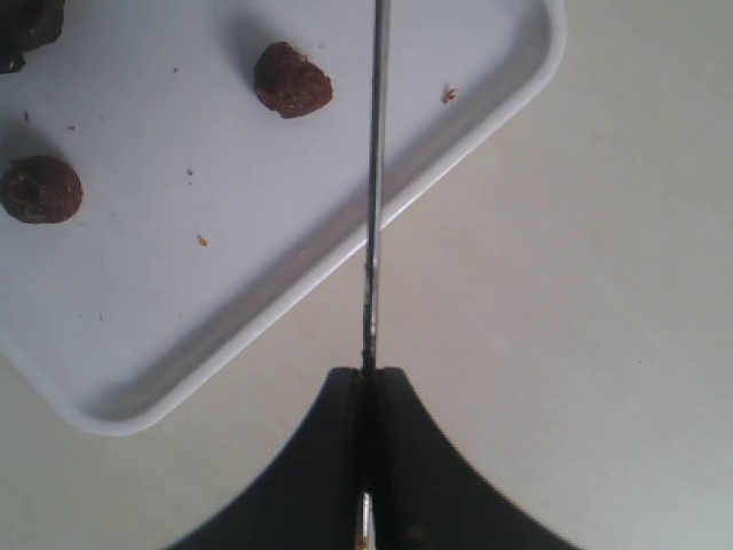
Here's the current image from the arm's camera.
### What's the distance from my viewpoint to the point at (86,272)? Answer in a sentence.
The estimated depth of the point at (86,272) from the camera is 23.9 centimeters.

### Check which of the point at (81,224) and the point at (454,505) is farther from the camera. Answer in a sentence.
In terms of distance to the camera, between the point at (81,224) and the point at (454,505) the larger belongs to the point at (81,224).

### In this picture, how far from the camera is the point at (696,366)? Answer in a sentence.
The z-distance from the camera to the point at (696,366) is 24.0 centimeters.

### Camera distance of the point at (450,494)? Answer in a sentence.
From the viewpoint of this photo, the point at (450,494) is 7.2 centimeters away.

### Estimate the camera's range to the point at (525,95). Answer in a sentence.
The z-distance from the camera to the point at (525,95) is 23.3 centimeters.

